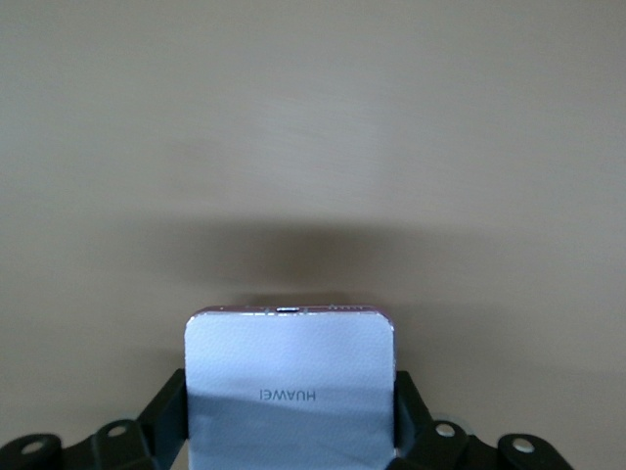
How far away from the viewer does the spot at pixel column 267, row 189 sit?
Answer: 186 mm
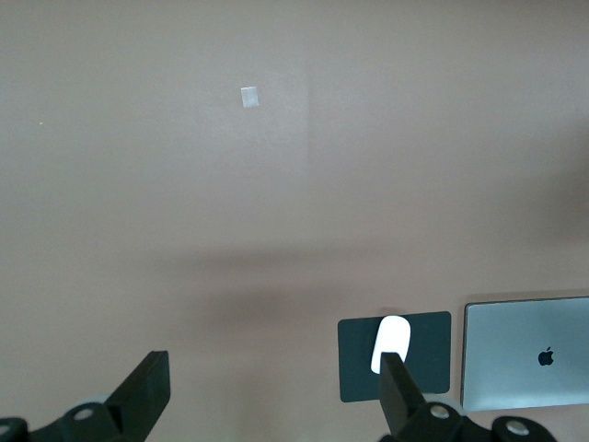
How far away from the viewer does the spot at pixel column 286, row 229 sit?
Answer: 602 mm
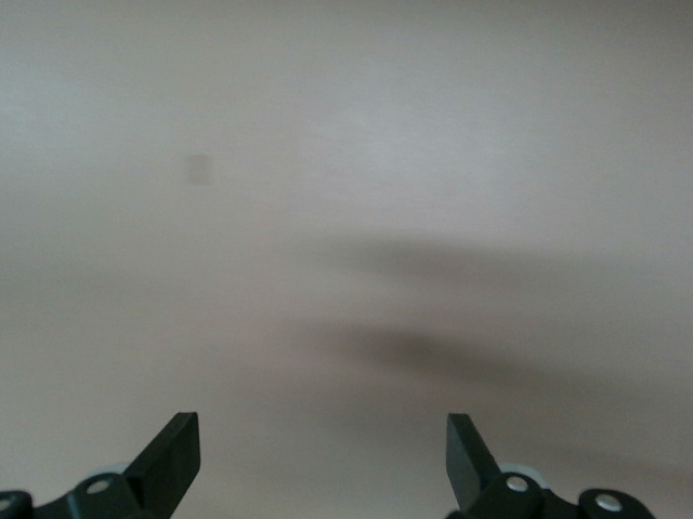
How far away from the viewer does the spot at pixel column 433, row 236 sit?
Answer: 384 mm
